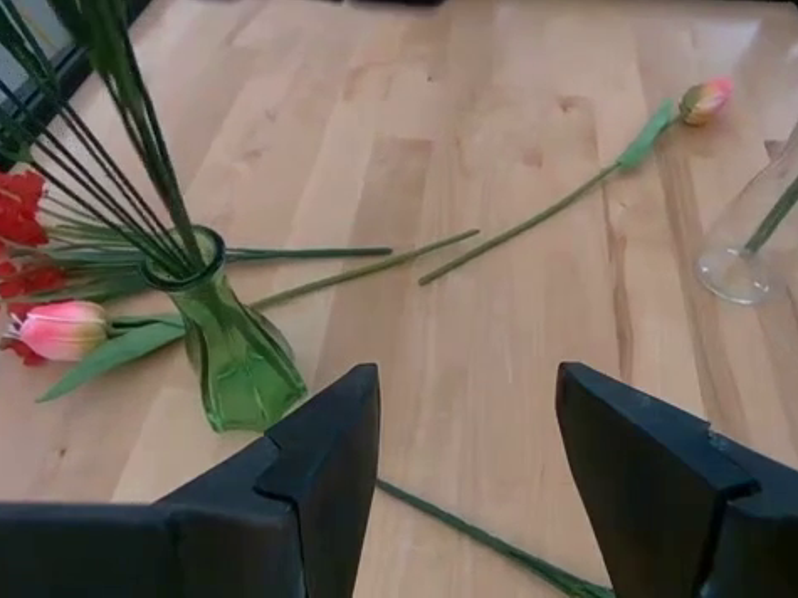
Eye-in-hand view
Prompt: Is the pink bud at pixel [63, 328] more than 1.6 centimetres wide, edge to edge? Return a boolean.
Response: true

